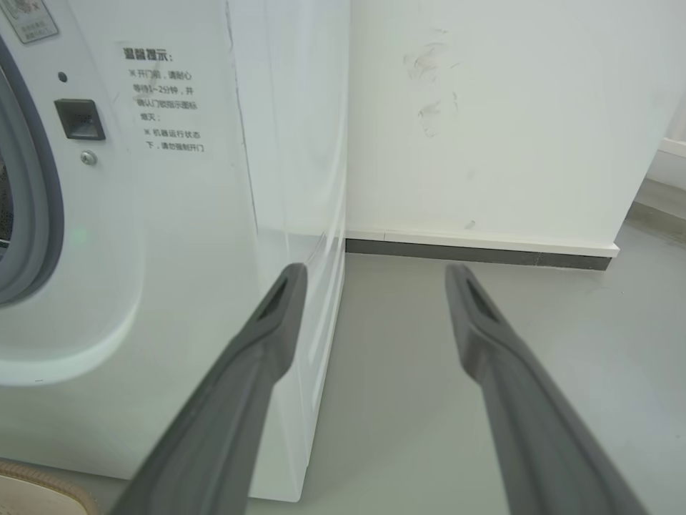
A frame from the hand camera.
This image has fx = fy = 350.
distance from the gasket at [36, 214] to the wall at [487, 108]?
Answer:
0.737 metres
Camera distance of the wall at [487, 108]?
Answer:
0.704 metres
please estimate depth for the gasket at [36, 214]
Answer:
0.248 metres
